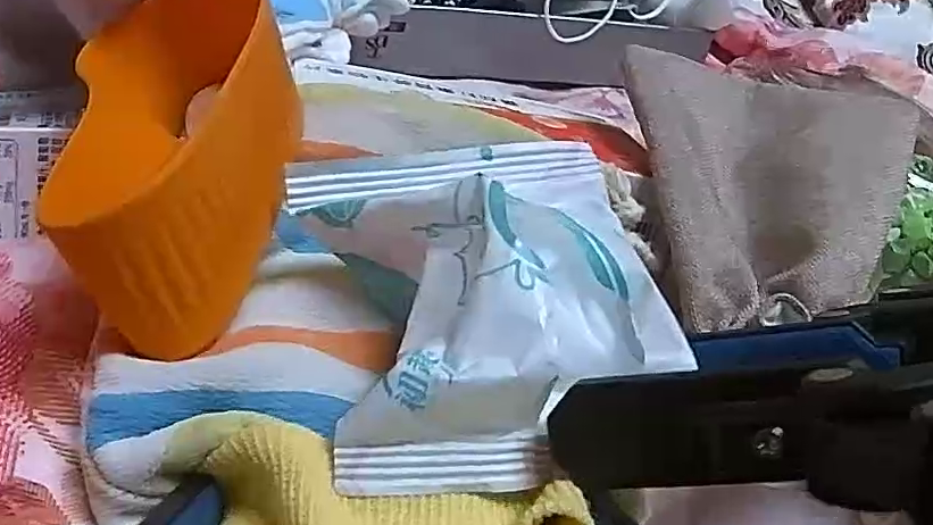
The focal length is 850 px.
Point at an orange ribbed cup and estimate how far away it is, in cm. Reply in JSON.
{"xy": [165, 222], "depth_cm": 15.0}
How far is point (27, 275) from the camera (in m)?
0.185
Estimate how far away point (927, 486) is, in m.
0.083
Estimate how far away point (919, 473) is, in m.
0.084
